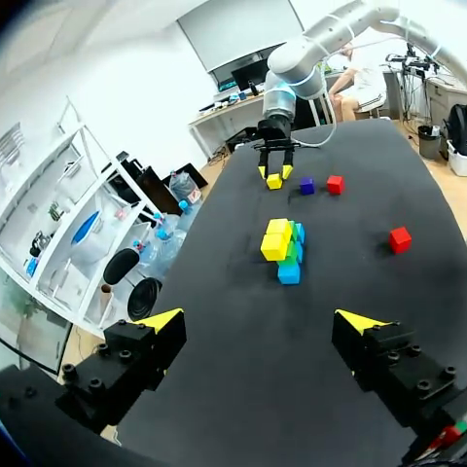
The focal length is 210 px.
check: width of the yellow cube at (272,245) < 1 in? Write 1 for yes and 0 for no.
0

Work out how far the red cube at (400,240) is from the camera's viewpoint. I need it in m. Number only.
0.278

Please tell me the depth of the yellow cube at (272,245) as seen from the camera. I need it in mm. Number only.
305

